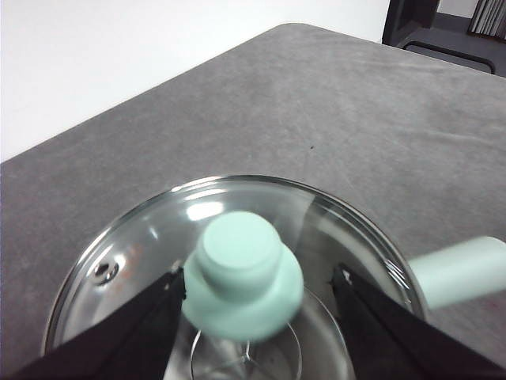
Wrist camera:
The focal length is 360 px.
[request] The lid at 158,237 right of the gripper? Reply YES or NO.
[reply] NO
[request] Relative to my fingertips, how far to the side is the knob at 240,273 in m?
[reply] 0.007 to the left
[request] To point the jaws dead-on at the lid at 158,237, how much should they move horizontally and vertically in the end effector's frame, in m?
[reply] 0.056 to the left, then 0.023 down
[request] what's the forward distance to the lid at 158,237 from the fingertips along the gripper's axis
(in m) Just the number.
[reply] 0.071
